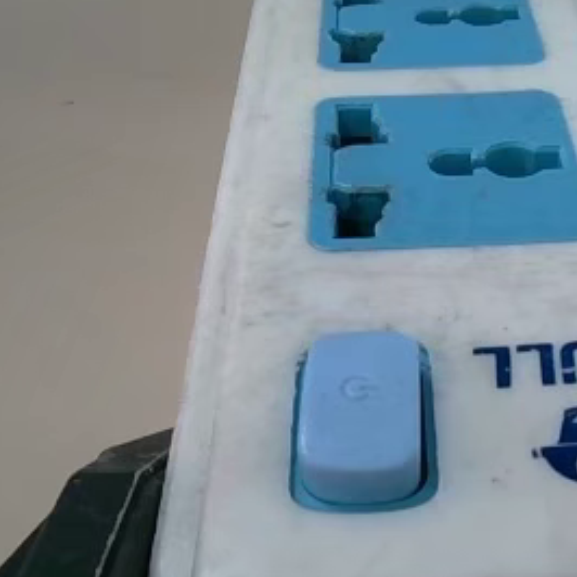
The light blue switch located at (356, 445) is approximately 10 mm in width.
